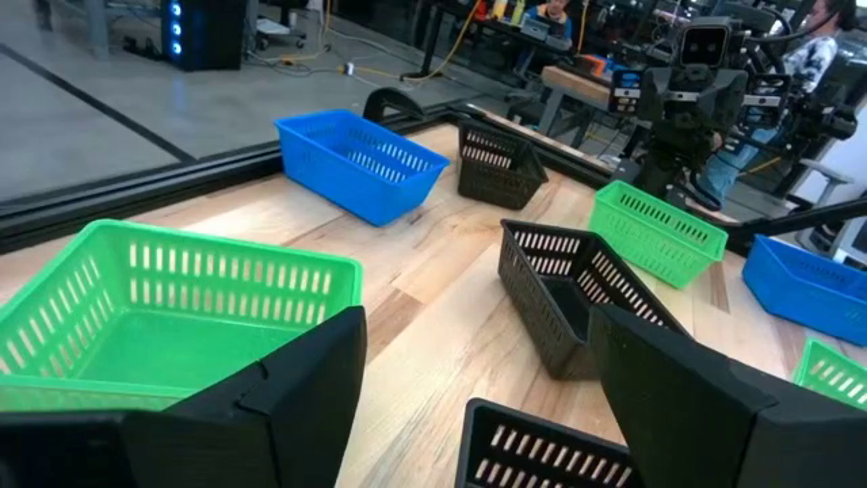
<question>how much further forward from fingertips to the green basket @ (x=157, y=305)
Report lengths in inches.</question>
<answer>Looks like 6 inches.</answer>
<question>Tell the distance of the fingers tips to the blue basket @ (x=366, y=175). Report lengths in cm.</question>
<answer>32 centimetres, roughly.</answer>
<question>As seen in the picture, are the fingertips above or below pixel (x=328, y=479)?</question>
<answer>The fingertips appear above pixel (x=328, y=479) in the picture.</answer>
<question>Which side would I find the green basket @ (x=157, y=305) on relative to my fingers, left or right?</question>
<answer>Left.</answer>
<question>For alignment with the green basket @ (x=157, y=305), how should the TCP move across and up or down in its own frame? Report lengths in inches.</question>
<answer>The gripper should go 7 inches to the left and 3 inches down.</answer>
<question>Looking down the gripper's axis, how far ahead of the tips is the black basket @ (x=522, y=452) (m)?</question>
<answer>0.08 metres along the approach axis.</answer>
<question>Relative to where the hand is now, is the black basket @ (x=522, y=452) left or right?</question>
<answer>From what I can see, right.</answer>
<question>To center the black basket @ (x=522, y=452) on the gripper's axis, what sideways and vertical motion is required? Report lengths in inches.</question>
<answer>The alignment correction needed for the black basket @ (x=522, y=452) in the gripper frame is 1 inch to the right and 5 inches down.</answer>
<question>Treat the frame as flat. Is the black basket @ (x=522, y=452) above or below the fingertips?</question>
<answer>In the frame, the black basket @ (x=522, y=452) is below the fingertips.</answer>
